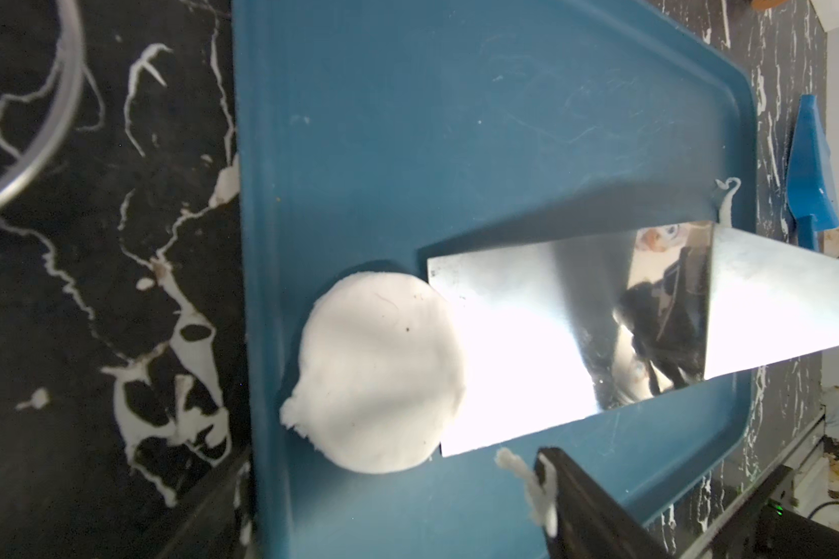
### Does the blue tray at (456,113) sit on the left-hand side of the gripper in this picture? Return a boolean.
false

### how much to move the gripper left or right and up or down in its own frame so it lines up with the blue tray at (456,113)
2.1 cm right; 8.1 cm up

